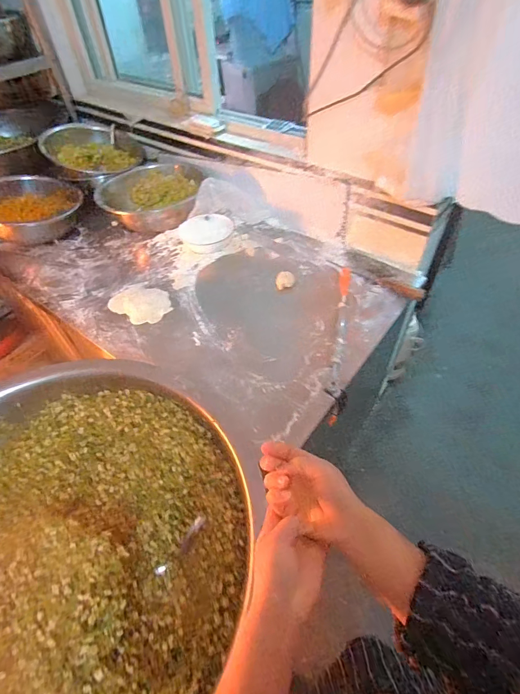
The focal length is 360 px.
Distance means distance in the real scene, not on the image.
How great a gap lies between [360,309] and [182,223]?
62.9cm

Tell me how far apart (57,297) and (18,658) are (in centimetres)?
82.3

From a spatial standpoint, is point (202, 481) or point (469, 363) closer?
point (202, 481)

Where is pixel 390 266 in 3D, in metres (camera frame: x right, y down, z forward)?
(0.381, -0.233, 1.039)

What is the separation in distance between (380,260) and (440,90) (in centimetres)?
42.7

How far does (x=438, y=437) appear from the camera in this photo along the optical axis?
5.197ft

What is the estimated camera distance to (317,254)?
109.3 centimetres

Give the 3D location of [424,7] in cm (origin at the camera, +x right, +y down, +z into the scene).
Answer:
(30.0, -62.0, 65.3)

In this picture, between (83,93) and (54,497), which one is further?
(83,93)

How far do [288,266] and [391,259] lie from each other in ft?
1.005

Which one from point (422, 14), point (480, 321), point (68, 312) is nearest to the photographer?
point (422, 14)

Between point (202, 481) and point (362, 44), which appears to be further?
point (362, 44)

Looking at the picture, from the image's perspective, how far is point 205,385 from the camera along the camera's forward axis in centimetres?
79.2

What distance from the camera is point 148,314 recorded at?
95.7cm

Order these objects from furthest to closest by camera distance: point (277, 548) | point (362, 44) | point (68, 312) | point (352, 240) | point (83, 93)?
point (83, 93) → point (352, 240) → point (68, 312) → point (362, 44) → point (277, 548)

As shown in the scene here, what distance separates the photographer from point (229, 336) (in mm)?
894

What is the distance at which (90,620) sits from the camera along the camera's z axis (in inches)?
20.65

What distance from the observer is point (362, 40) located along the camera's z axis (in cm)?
77.6

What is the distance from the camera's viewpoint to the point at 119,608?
0.550m

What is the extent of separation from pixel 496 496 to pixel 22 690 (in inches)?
62.45

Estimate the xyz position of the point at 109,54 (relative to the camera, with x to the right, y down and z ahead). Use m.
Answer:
(-0.603, -1.169, 1.431)

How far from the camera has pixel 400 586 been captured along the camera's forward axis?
1.152 feet

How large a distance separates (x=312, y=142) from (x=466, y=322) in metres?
0.969
